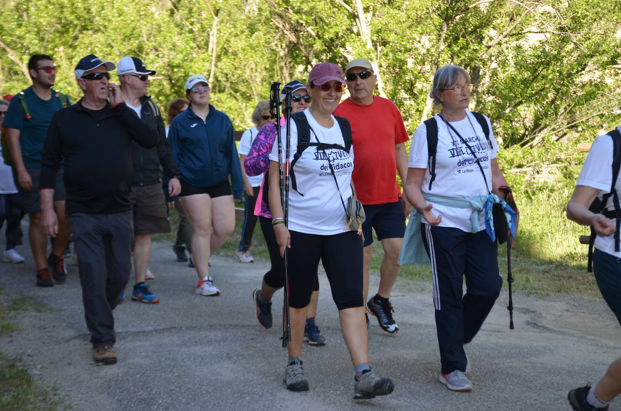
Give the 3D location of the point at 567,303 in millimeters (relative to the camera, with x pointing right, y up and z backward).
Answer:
(2409, -920, -6449)

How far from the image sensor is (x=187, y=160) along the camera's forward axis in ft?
22.2

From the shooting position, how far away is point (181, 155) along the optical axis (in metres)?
6.83

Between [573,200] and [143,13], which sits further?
[143,13]

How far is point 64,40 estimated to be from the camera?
68.2 feet

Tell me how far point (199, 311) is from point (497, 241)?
116 inches

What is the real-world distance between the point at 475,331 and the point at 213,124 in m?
3.53

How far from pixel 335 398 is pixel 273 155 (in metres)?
1.51

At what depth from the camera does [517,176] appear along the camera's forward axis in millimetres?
11492

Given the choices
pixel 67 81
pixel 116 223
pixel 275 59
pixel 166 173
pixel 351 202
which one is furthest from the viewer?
pixel 67 81

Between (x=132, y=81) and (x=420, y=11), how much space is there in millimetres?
7102

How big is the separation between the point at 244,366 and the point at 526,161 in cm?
855

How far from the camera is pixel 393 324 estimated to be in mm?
5520

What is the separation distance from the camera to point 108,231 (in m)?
4.93

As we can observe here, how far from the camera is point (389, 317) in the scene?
555 centimetres

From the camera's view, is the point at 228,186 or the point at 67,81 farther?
the point at 67,81

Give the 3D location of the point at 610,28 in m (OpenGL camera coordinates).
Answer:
(5.00, 2.95, -11.47)

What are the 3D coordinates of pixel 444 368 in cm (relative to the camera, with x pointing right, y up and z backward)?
(84, -102, -430)

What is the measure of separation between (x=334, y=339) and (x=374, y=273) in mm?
2717

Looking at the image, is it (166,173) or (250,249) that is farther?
(250,249)

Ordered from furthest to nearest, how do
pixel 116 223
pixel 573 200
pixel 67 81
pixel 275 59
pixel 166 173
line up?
pixel 67 81, pixel 275 59, pixel 166 173, pixel 116 223, pixel 573 200

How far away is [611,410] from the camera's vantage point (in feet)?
12.7

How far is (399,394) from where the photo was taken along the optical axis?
13.7 ft
